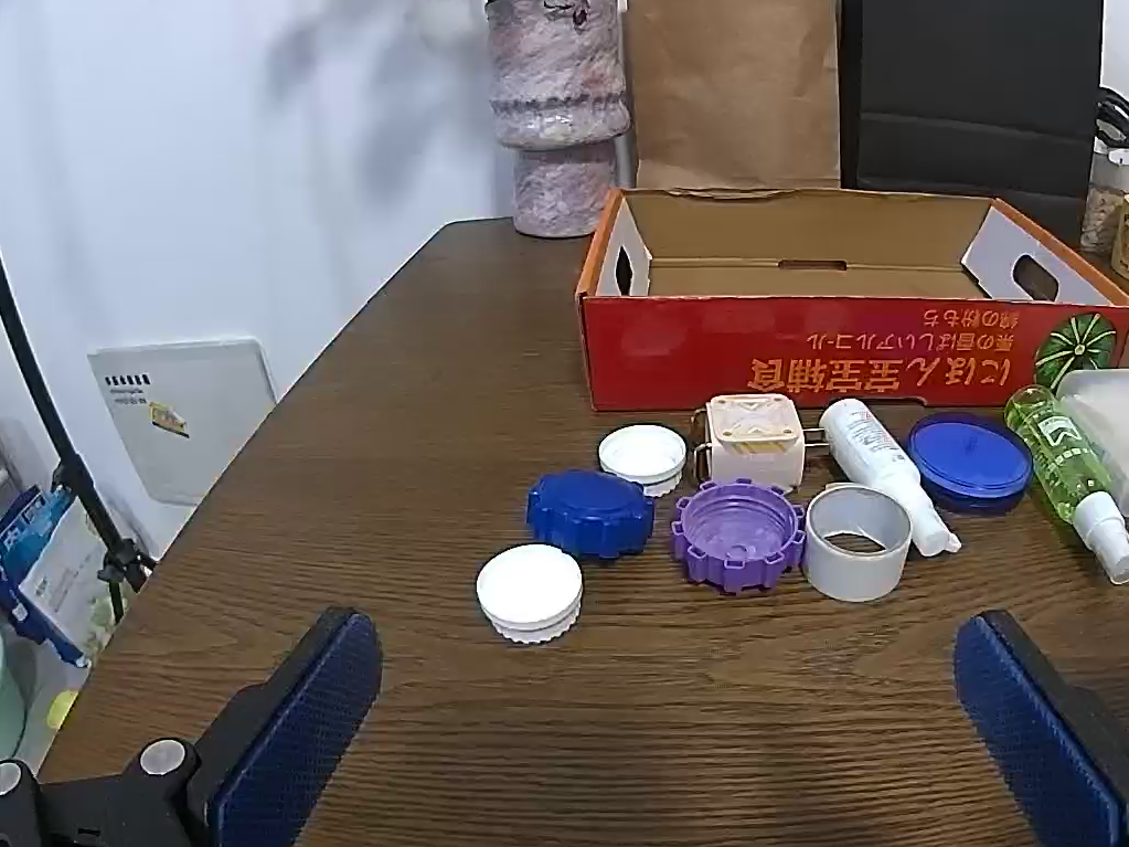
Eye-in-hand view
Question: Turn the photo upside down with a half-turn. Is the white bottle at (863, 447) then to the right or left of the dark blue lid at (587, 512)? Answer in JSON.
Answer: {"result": "left"}

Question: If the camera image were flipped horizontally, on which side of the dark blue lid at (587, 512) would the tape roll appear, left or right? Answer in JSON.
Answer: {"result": "left"}

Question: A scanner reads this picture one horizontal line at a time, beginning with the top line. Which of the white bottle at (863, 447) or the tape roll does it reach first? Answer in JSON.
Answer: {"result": "the white bottle"}

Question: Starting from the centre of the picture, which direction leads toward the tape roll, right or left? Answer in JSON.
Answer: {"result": "right"}

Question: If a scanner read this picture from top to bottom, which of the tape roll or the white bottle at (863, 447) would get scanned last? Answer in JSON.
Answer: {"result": "the tape roll"}

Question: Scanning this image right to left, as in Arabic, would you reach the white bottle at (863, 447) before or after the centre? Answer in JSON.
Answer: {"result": "before"}

